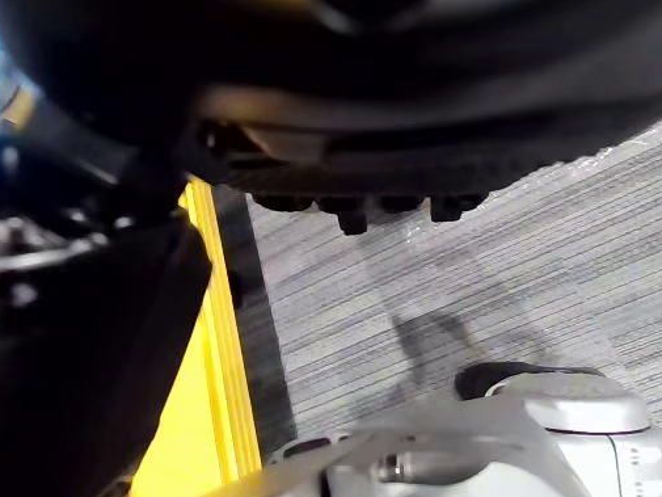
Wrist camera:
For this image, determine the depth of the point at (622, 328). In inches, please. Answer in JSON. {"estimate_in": 19.8}
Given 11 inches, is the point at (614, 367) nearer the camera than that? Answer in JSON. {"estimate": false}
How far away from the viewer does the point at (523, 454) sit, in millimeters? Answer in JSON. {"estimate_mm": 147}
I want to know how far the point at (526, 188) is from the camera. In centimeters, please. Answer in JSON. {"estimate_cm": 59.7}
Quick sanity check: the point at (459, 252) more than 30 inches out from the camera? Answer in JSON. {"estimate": false}
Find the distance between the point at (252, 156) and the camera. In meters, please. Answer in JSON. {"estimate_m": 0.063}
